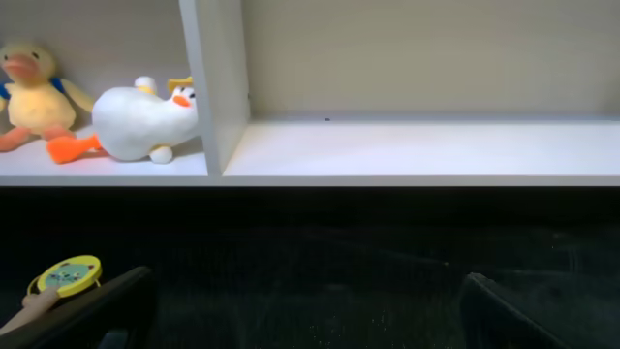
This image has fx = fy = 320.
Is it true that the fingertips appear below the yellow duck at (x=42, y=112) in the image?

yes

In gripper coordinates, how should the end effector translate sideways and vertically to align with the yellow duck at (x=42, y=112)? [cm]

32.9 left / 3.8 down

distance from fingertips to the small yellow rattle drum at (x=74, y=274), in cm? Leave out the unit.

29.6

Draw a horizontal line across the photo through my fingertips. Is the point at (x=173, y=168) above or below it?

above

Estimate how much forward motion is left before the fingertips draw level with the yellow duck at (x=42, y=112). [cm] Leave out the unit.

29.4

